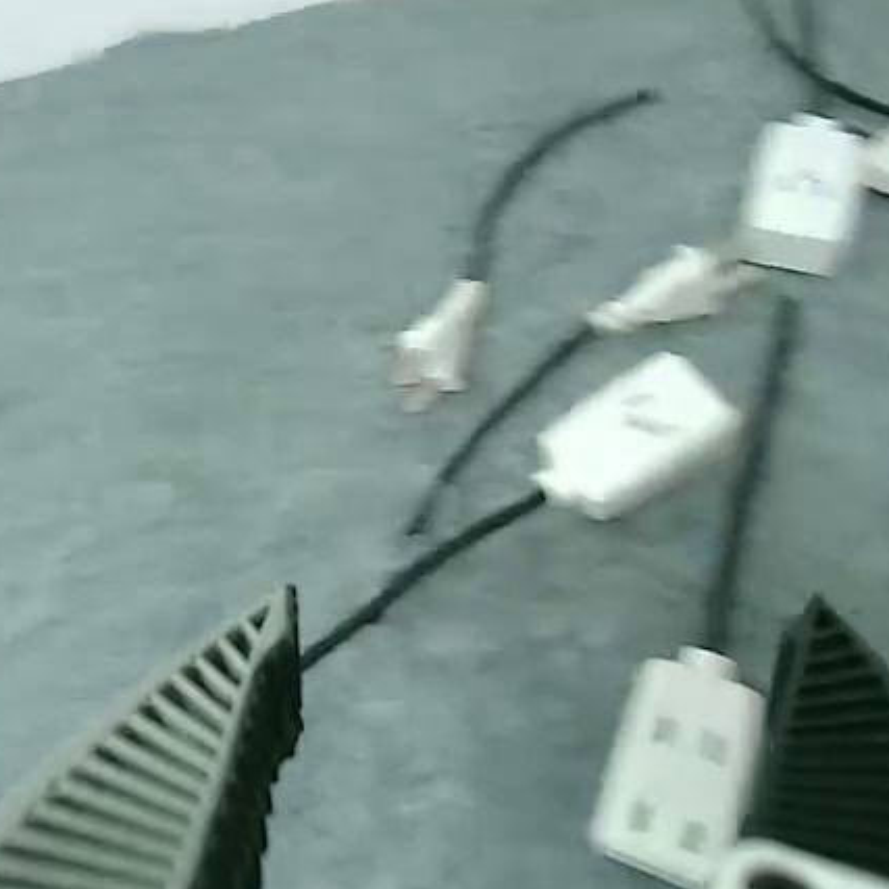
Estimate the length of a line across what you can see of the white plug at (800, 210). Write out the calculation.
Physical size: about 5.5 cm
Endpoints: (788, 270), (820, 119)
Apparent size = sqrt((820 - 788)^2 + (270 - 119)^2) = 154 px
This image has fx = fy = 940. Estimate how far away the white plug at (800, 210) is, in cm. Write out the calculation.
Distance = focal length * physical size / apparent size = 940 * 5.5 / 154 = 33.6 cm
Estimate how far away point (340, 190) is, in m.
0.371
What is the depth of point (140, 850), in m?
0.080
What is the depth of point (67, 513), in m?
0.319
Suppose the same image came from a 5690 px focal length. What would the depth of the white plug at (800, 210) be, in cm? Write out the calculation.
Distance = focal length * physical size / apparent size = 5690 * 5.5 / 154 = 203.2 cm
